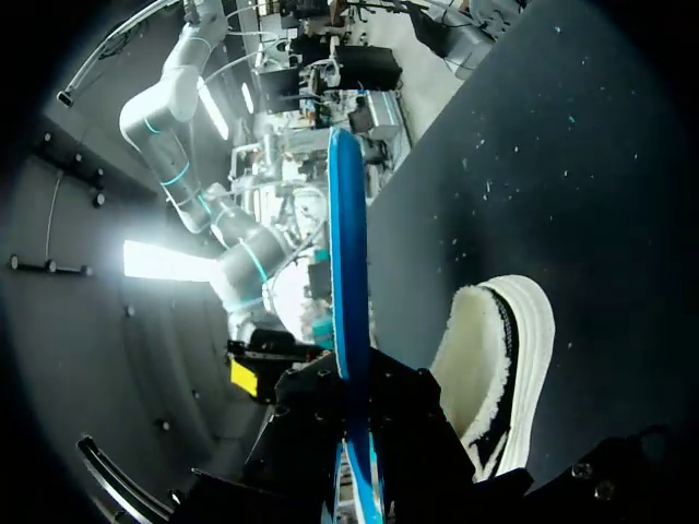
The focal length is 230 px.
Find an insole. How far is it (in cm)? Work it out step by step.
Location: (344, 273)
Endpoints: (334, 327), (369, 325)
Span in the image = sqrt((369 - 334)**2 + (327 - 325)**2) = 35 px
True span ~ 1.2 cm
Depth = focal length * true span / span in the image = 230 * 1.2 / 35 = 7.9 cm
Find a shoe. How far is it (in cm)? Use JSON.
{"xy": [497, 360], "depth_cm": 11.1}
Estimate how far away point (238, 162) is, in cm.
175.3
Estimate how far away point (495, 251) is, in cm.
16.8
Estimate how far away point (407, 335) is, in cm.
41.6
